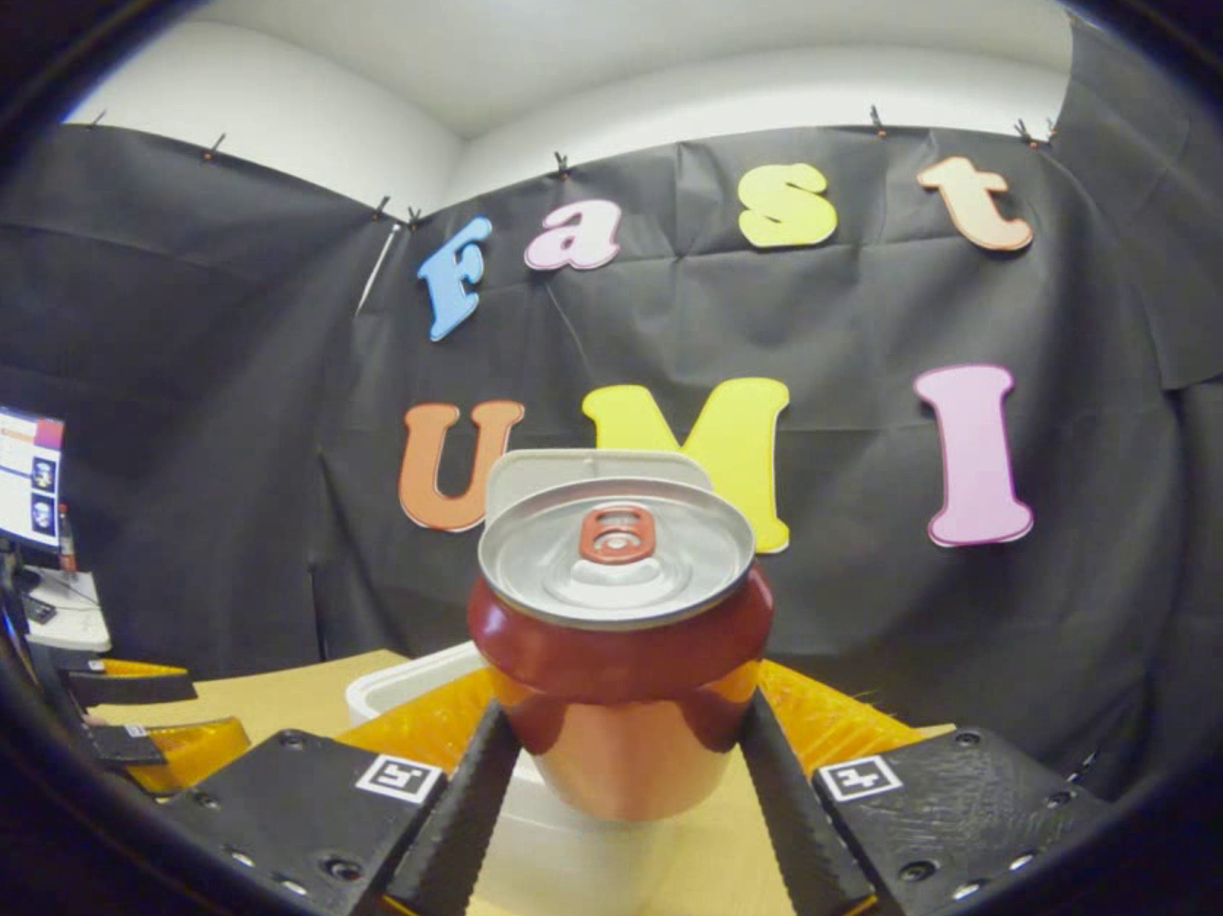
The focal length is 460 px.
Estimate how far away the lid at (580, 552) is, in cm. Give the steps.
Real size ≈ 5.6 cm
Edges: (479, 552), (753, 552)
Apparent size = 753 − 479 = 274 px
Distance from the camera = focal length × real size / apparent size = 460 × 5.6 / 274 = 9.4 cm
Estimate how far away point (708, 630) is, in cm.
8.0
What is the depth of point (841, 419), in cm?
65.2
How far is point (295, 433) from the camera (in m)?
0.973
